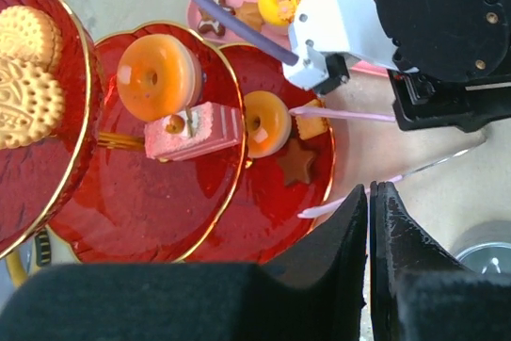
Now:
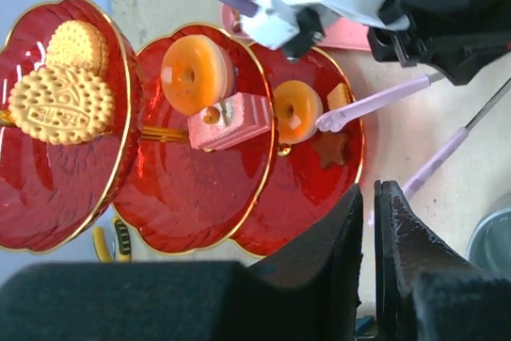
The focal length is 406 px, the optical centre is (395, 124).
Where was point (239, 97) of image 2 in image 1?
[208, 107]
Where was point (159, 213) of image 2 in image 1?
[98, 227]
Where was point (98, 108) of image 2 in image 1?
[44, 109]
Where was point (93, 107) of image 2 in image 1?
[38, 108]
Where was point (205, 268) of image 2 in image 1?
on the gripper
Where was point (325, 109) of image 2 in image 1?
[294, 124]
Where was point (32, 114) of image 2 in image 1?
out of view
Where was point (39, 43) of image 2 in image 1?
out of view
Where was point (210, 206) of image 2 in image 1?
[160, 222]
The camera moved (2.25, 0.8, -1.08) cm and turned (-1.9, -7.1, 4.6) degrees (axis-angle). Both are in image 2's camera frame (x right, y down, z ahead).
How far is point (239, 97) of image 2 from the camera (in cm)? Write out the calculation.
Match in image 1: (208, 107)
Lens distortion: small
With the camera's turn undone = (208, 107) rotated by (1.9, 7.1, -4.6) degrees = (264, 107)
Parallax in x = 264 - 239 = 25 px
Pixels from centre = 264 - 395 = -131 px
Depth = (focal length × move right - pixels from centre × move ahead) / parallax = (406 × 2.25 - (-131) × (-1.08)) / 25 = (913.5 - 141.48) / 25 = 772.02 / 25 = 30.9 cm
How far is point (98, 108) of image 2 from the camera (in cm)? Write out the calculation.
Match in image 1: (44, 109)
Lens distortion: too large to triangulate
Depth ≈ 24.6 cm
